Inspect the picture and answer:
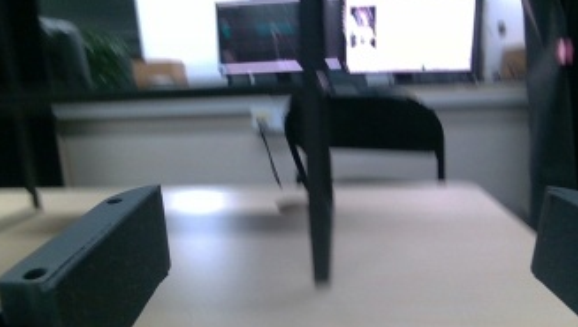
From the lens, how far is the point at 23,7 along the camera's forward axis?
136.0 centimetres

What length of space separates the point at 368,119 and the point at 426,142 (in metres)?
0.155

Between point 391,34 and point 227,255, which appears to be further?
point 391,34

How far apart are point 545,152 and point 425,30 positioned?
1.003 m

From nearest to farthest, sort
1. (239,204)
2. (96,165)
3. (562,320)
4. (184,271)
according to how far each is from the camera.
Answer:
(562,320) → (184,271) → (239,204) → (96,165)

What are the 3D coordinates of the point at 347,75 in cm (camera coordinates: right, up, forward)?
(29.5, 44.2, 192.6)

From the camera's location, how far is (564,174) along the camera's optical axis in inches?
37.79

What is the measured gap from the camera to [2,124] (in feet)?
4.479

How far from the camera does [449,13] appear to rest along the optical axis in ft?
5.727

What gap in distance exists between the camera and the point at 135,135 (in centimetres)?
165.9

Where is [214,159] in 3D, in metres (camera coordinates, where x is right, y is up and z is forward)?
(-0.309, 0.014, 1.645)

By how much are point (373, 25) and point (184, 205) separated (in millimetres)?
1714

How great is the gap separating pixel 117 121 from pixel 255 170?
608 millimetres

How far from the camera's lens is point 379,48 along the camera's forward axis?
1863 millimetres

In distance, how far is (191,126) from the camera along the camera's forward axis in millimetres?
1626

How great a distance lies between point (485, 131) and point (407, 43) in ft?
2.185

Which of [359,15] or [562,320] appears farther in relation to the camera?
[359,15]

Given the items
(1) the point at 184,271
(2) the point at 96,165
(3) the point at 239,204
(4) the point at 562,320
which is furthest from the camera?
(2) the point at 96,165

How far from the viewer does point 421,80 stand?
1.842m

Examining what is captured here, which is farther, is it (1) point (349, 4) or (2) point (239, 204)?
(1) point (349, 4)

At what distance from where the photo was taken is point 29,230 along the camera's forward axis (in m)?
0.357

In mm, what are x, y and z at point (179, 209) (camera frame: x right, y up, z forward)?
(-101, -43, 363)

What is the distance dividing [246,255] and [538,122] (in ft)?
3.429
